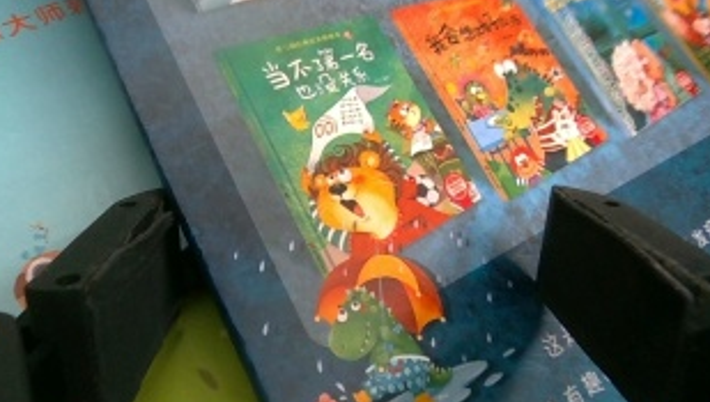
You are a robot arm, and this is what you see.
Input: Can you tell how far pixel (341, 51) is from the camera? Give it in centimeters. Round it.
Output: Approximately 11 cm.
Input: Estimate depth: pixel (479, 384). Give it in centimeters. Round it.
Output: It's about 9 cm away.
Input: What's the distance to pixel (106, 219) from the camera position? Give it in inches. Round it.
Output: Looks like 3 in.
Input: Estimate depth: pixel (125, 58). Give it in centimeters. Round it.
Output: It's 9 cm away.
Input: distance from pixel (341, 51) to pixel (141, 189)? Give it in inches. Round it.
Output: Roughly 2 in.
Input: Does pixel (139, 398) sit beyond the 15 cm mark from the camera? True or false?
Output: False
